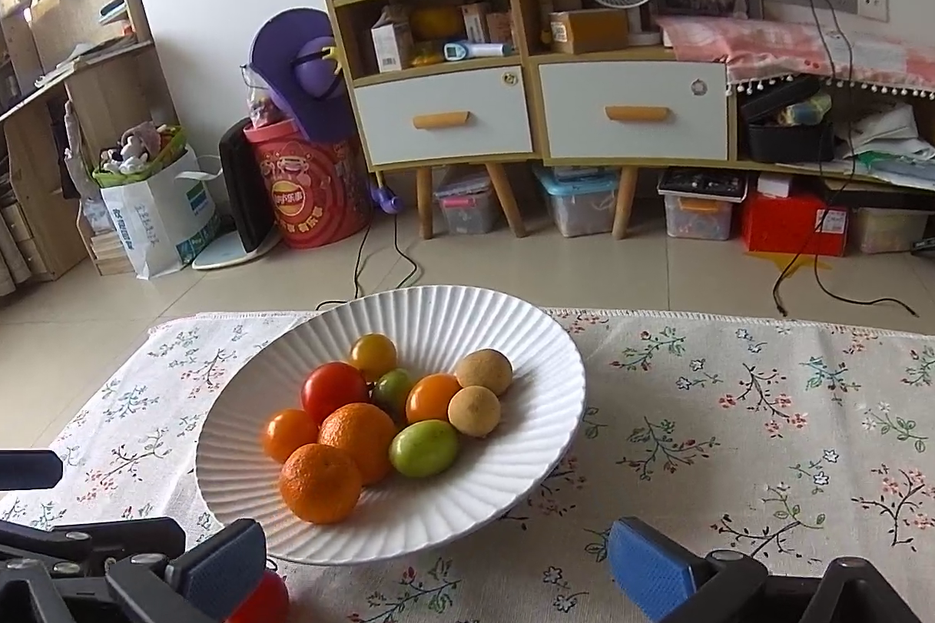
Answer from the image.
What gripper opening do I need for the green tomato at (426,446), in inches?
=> 1.3 in
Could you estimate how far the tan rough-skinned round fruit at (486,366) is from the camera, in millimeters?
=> Somewhere near 288 mm.
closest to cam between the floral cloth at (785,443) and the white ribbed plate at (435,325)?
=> The floral cloth, I think.
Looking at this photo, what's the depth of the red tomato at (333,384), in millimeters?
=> Maybe 301 mm.
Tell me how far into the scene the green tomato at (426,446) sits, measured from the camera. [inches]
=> It's about 10.6 in away.
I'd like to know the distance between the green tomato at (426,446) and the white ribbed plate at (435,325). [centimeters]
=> Straight line: 10.6 cm.
